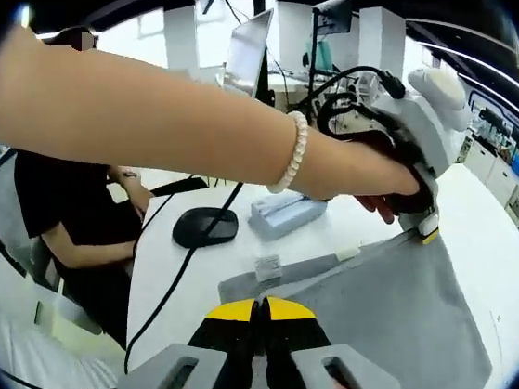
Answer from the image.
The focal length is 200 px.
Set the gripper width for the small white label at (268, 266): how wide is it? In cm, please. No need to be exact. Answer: 3 cm, roughly.
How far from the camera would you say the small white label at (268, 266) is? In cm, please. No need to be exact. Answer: I'd estimate 21 cm.
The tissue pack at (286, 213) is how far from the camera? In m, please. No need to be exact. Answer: Somewhere near 0.28 m.
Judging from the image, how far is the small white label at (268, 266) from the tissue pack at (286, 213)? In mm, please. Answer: My estimate is 92 mm.
